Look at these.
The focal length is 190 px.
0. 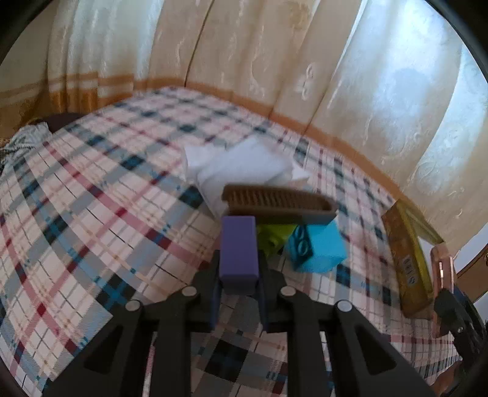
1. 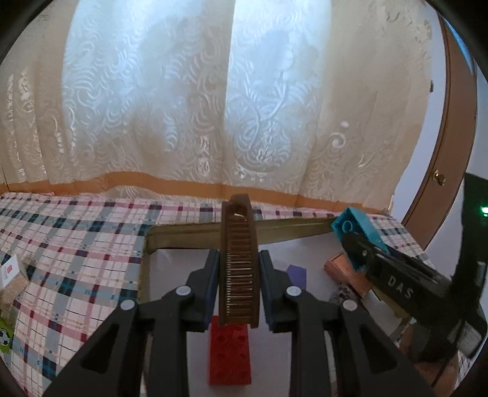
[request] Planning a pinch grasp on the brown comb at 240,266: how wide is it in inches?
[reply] 0.9 inches.
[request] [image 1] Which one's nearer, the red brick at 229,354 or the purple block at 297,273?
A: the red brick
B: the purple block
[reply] A
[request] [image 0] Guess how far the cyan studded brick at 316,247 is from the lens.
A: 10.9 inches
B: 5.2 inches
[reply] B
